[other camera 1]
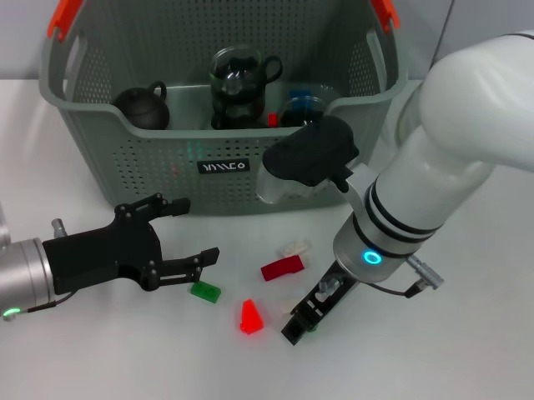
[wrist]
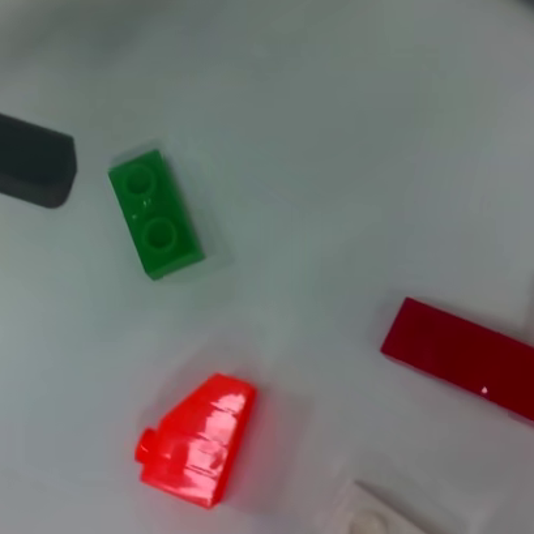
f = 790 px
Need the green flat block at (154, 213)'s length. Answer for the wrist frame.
33 millimeters
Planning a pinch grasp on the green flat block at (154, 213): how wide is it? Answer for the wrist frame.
16 millimeters
